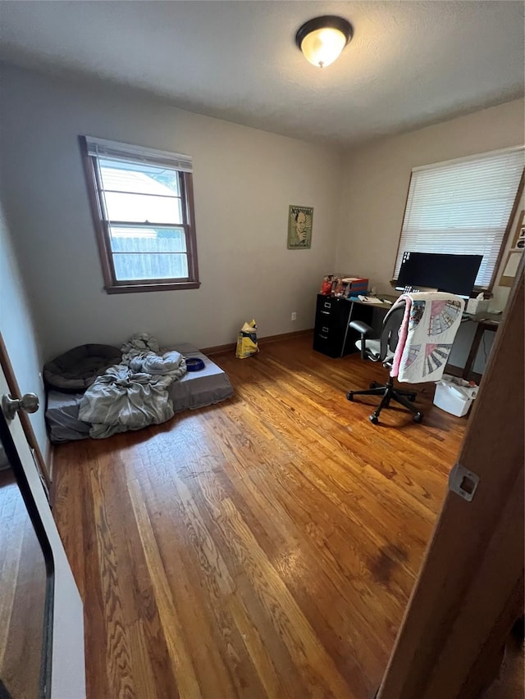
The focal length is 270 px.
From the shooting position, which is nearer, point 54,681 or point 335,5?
point 54,681

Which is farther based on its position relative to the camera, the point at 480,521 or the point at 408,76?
the point at 408,76

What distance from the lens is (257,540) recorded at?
4.44 ft

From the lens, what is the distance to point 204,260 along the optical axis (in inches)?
126

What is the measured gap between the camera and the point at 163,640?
1011 mm

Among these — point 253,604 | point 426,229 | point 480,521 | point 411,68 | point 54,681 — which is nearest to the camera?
point 480,521

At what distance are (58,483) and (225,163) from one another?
10.7 feet

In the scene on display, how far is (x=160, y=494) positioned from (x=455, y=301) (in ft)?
7.38

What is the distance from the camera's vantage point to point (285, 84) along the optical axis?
7.22ft

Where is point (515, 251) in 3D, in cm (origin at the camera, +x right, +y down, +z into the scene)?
(235, -91, 255)

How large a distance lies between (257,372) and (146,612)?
222 centimetres

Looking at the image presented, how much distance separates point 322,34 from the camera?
5.28 ft

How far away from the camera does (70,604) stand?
0.90 metres

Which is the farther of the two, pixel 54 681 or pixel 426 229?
pixel 426 229

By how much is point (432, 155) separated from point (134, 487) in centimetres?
413

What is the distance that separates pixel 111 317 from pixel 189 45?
2.25 meters

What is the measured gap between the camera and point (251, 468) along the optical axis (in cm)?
178

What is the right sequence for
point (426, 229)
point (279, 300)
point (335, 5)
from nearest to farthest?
point (335, 5)
point (426, 229)
point (279, 300)

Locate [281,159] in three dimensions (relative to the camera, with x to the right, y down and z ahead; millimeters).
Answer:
(235, -2317, 3348)

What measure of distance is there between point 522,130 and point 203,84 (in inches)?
109

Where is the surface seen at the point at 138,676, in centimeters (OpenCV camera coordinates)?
(-42, 110, 92)

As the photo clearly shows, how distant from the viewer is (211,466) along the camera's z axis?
5.87 ft

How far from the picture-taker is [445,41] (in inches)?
67.2
